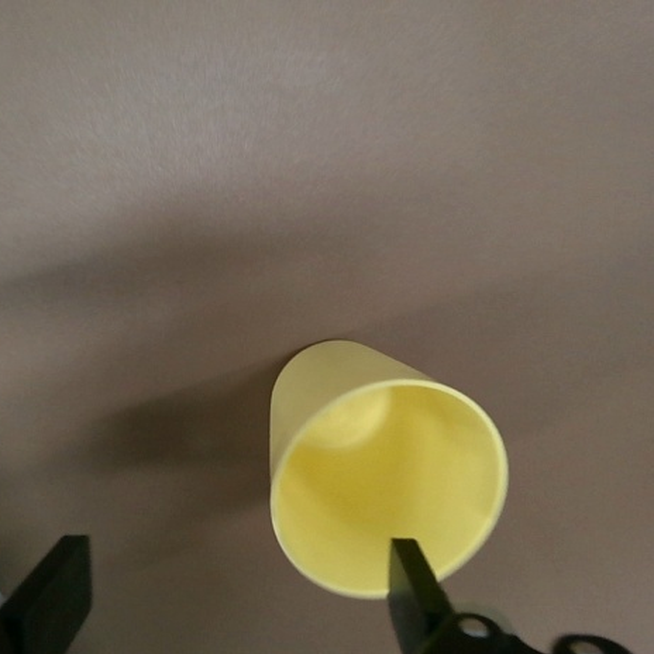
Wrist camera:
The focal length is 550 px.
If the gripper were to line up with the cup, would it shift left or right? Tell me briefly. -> The cup? right.
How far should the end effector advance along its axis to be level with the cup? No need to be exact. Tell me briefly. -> Roughly 3 inches.
